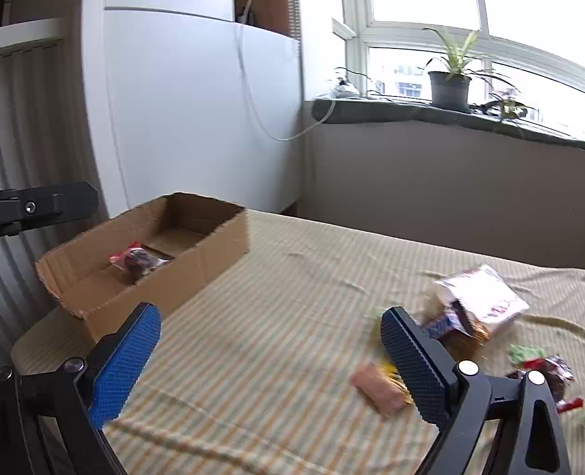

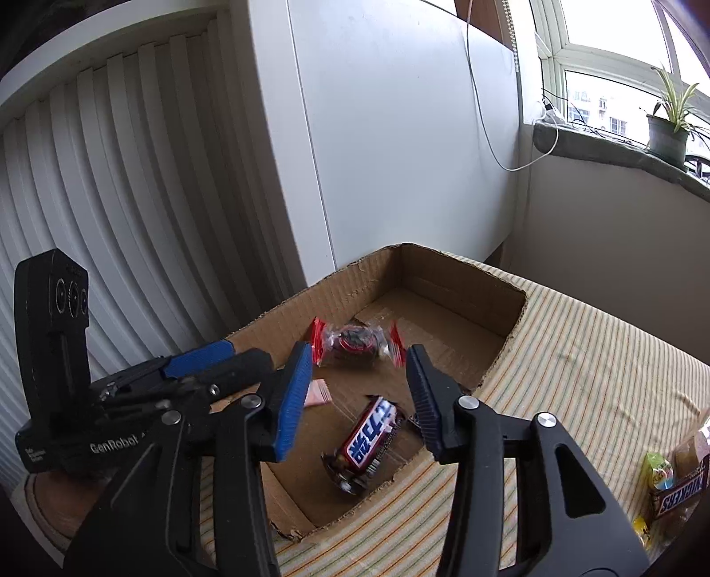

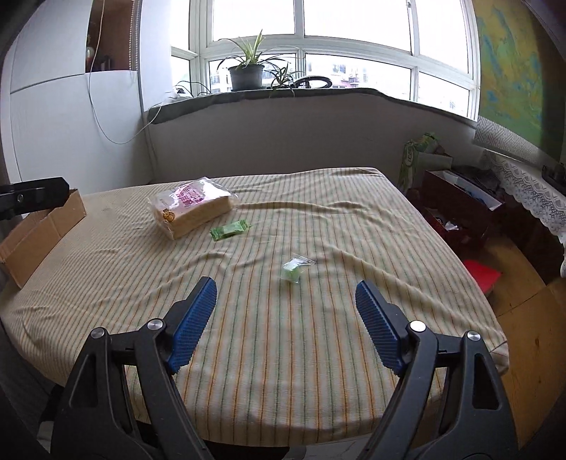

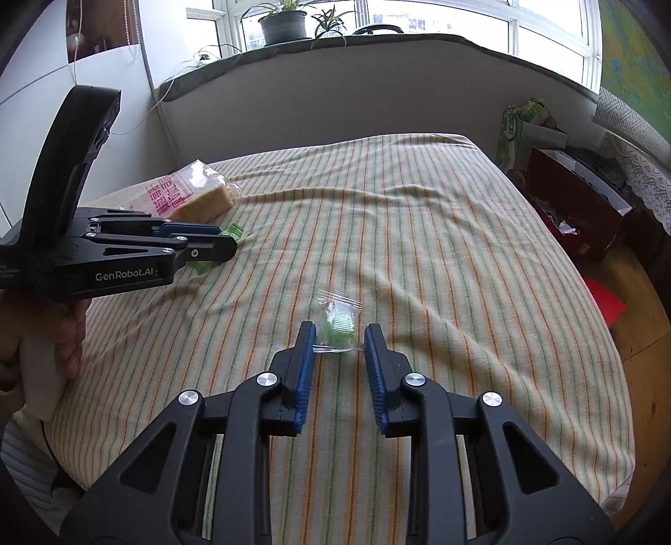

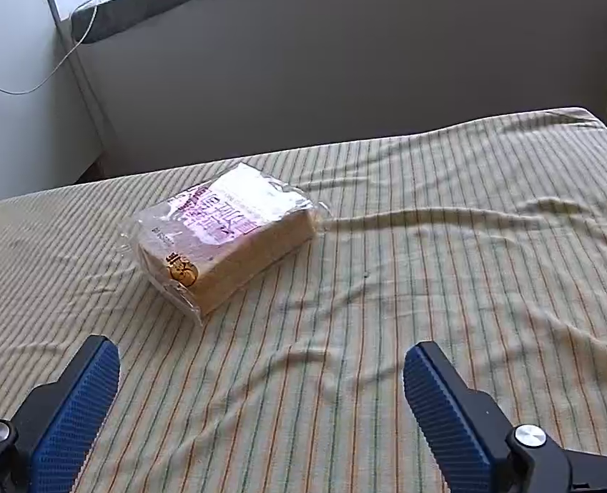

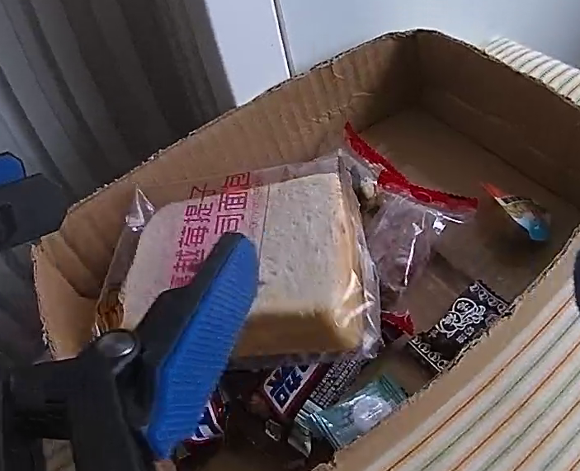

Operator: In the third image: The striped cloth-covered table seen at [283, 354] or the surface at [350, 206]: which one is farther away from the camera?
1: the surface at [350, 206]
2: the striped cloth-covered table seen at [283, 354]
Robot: 1: the surface at [350, 206]
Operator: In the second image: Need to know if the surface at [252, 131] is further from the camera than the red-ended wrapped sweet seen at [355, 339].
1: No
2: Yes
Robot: 1: No
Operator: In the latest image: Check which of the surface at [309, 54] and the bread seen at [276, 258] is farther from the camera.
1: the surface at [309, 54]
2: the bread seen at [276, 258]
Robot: 1: the surface at [309, 54]
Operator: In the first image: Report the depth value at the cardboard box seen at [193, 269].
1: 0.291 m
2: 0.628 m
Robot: 1: 0.291 m
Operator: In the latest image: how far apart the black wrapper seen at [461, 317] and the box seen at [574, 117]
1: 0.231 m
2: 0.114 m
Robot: 2: 0.114 m
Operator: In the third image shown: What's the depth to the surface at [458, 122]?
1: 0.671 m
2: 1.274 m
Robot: 1: 0.671 m
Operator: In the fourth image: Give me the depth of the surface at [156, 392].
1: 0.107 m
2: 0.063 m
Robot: 1: 0.107 m
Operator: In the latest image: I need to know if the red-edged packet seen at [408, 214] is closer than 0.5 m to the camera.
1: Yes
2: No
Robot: 1: Yes
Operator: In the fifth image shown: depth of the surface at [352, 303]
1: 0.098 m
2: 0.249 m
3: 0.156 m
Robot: 2: 0.249 m
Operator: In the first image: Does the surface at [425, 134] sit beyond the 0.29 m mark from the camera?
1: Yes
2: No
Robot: 1: Yes
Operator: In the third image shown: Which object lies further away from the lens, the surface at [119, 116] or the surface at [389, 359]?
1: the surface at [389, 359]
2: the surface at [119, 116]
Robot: 2: the surface at [119, 116]
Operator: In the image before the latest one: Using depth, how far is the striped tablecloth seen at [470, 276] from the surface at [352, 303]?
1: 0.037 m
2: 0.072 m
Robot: 2: 0.072 m
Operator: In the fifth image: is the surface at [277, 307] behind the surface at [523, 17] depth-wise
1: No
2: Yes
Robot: 1: No
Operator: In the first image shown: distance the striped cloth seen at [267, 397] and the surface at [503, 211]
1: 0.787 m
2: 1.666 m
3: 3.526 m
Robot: 1: 0.787 m
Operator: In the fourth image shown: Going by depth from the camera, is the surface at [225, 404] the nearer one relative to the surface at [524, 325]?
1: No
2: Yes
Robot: 2: Yes
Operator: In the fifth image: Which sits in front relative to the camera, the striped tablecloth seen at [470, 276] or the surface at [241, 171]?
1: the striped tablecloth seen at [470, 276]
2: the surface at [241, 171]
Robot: 1: the striped tablecloth seen at [470, 276]
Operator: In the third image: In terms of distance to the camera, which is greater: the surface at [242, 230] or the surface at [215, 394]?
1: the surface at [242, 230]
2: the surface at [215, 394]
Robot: 1: the surface at [242, 230]
